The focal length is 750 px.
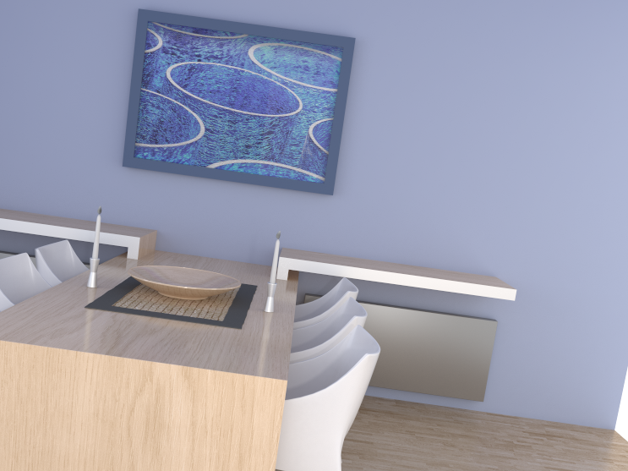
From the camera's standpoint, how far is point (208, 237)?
4.51 meters

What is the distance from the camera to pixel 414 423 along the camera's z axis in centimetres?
421

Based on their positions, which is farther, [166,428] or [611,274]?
[611,274]

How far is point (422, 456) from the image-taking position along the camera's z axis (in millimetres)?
3720

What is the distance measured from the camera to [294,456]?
2.39 m

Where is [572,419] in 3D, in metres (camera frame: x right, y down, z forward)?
(1.59, 1.14, 4.63)

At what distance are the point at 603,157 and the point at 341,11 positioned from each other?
1.75 m

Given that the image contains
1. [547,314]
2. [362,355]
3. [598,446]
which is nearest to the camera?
[362,355]

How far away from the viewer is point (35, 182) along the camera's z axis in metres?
4.48

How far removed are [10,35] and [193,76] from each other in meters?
1.11

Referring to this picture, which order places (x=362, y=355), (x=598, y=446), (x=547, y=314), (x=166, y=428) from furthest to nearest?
(x=547, y=314) > (x=598, y=446) > (x=362, y=355) > (x=166, y=428)

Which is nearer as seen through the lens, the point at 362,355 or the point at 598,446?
the point at 362,355

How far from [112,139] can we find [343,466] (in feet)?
7.69

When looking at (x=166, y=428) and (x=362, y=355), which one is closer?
(x=166, y=428)

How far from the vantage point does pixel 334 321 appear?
3398 millimetres

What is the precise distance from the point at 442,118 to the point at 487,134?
0.91ft

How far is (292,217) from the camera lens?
177 inches

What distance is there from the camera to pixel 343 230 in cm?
451

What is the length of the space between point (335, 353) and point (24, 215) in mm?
2396

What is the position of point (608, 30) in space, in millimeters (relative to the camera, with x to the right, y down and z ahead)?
(1681, -1172, 4410)

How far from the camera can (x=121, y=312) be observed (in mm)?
2761

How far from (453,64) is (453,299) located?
4.54 ft

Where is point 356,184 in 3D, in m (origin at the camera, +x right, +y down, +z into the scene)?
(0.25, -0.30, 4.49)
